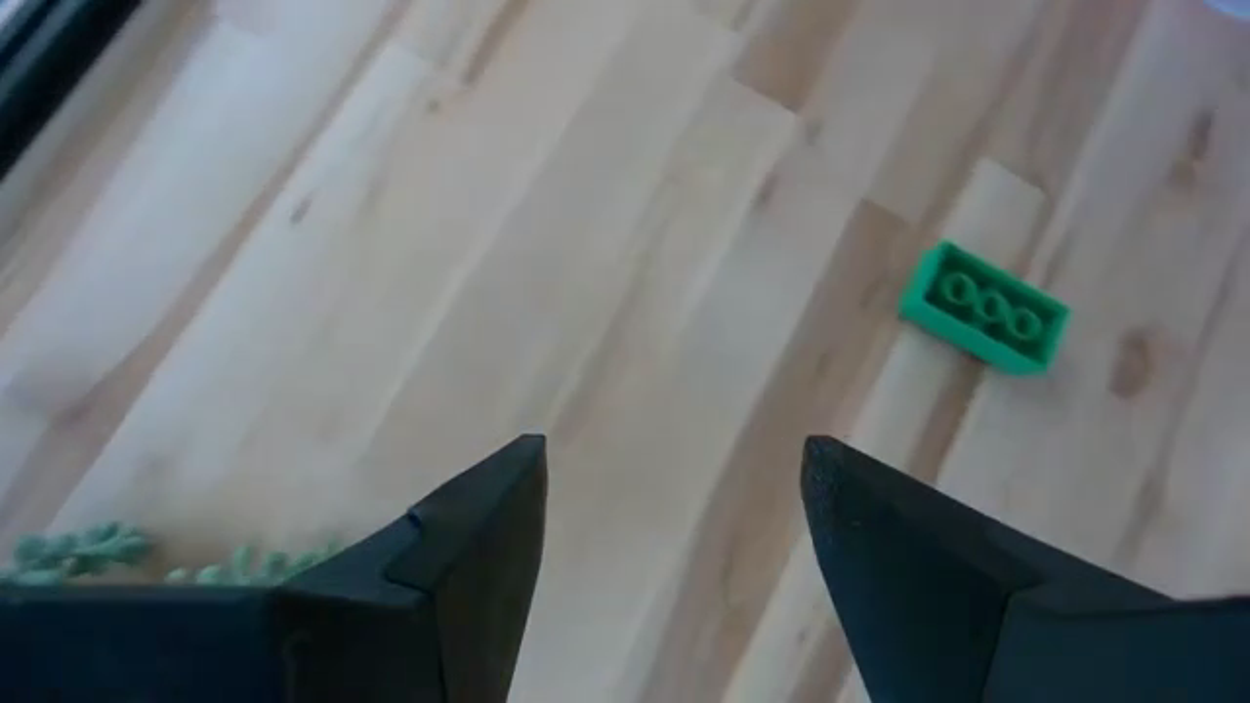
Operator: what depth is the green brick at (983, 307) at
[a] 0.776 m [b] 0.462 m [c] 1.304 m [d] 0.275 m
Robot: [d]
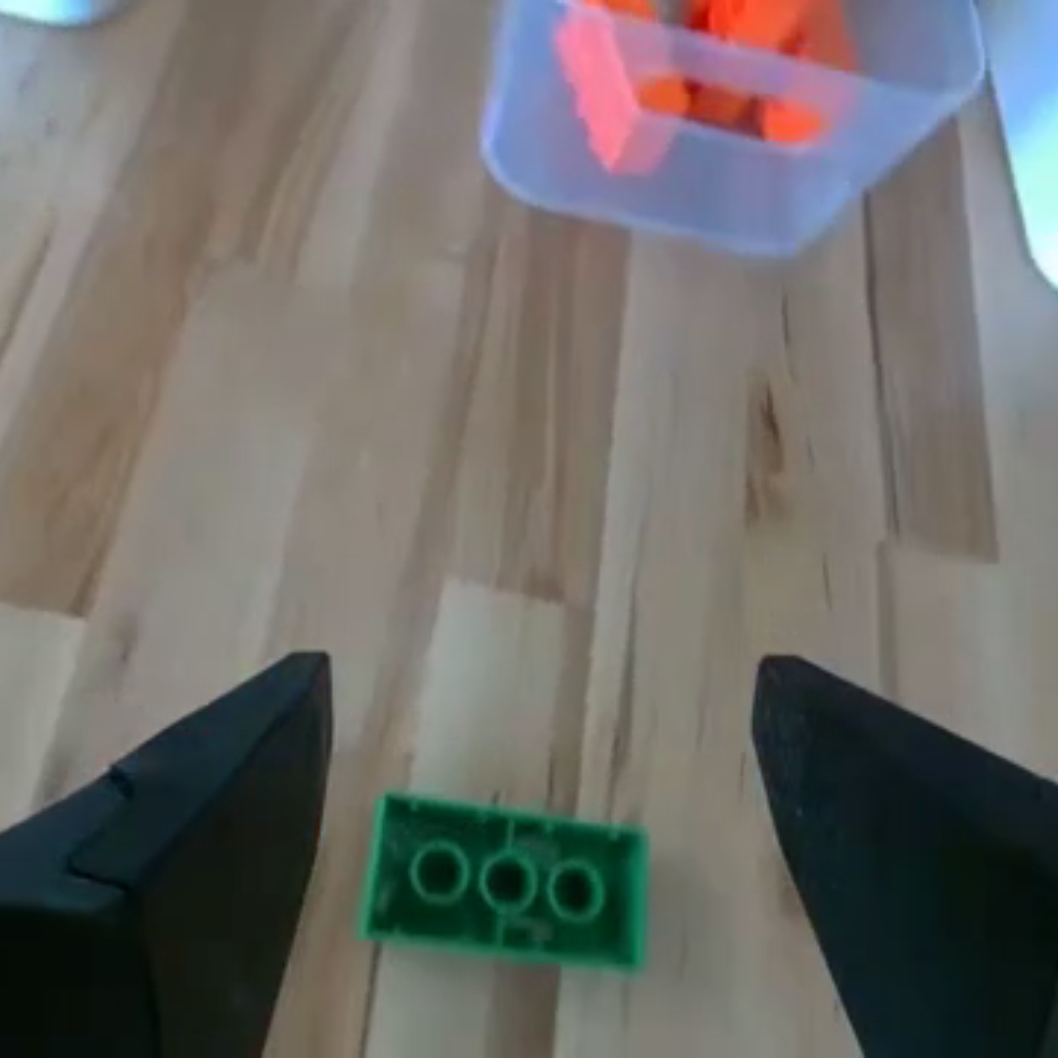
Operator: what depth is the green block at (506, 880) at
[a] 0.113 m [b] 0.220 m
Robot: [b]
